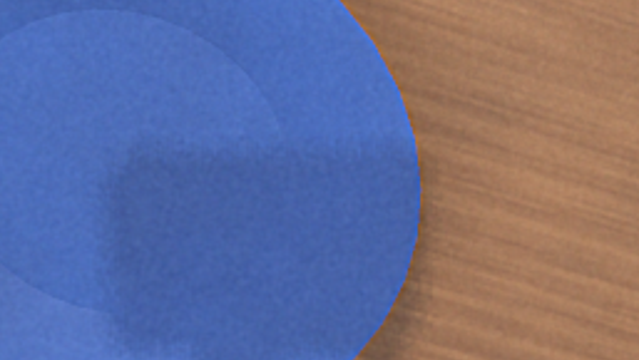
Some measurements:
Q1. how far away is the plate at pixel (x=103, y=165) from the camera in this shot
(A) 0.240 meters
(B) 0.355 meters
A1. B

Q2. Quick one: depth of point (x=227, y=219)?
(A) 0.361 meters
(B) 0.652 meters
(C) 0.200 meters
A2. A

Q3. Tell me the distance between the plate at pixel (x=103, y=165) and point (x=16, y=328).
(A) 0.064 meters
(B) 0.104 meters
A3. A

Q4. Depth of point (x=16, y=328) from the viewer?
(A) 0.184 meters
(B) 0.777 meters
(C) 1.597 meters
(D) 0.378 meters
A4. D

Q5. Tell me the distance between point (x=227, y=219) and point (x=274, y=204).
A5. 0.016 meters.

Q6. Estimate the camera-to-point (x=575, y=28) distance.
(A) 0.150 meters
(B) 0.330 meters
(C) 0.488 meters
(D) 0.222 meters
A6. B

